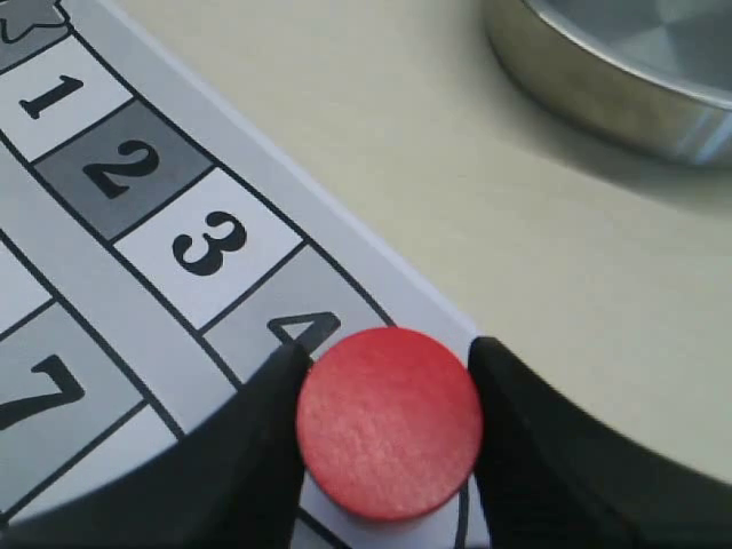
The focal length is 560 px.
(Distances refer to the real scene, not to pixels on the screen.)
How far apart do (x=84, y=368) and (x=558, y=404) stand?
5.28 inches

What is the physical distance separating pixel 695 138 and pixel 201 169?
167 millimetres

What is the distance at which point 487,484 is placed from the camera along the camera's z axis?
0.103 metres

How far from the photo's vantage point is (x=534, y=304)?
183 millimetres

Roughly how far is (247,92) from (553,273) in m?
0.132

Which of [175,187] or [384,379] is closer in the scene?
[384,379]

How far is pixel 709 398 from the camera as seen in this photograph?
17.0 centimetres

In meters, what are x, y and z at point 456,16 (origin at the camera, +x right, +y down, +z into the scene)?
(0.040, -0.103, 0.248)

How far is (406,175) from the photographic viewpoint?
0.672 feet

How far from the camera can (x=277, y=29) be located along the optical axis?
0.779 ft

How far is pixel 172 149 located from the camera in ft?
0.663

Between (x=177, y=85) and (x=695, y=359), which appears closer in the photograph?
(x=695, y=359)

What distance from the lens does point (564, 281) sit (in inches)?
7.37

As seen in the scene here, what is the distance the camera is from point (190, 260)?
0.181m

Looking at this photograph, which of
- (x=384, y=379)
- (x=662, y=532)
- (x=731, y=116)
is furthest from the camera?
(x=731, y=116)

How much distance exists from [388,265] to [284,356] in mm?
82

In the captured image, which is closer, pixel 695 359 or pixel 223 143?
pixel 695 359

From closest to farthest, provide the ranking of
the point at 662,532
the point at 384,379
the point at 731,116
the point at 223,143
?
the point at 662,532
the point at 384,379
the point at 731,116
the point at 223,143

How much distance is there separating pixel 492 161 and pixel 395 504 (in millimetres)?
145

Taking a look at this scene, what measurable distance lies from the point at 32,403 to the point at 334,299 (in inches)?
3.50

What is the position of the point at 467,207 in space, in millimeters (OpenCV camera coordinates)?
(36, -16, 199)

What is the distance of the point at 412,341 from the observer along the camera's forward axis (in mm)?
109

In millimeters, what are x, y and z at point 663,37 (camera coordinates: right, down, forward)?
(130, -94, 247)
